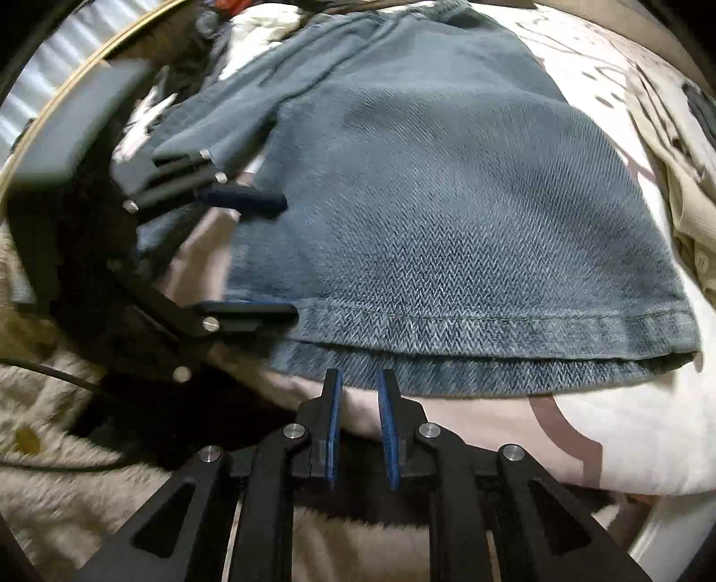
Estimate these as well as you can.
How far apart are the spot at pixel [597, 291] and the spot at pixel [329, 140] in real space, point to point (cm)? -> approximately 17.3cm
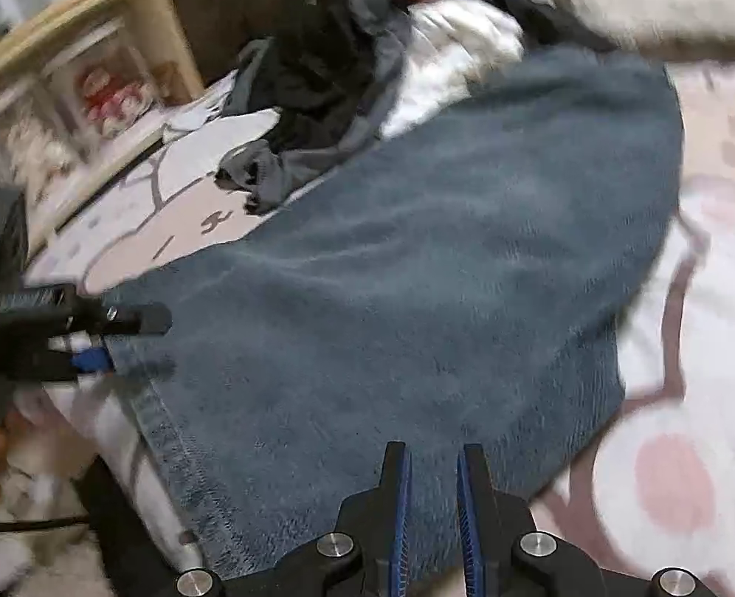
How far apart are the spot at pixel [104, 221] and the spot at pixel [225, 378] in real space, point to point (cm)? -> approximately 37.7cm
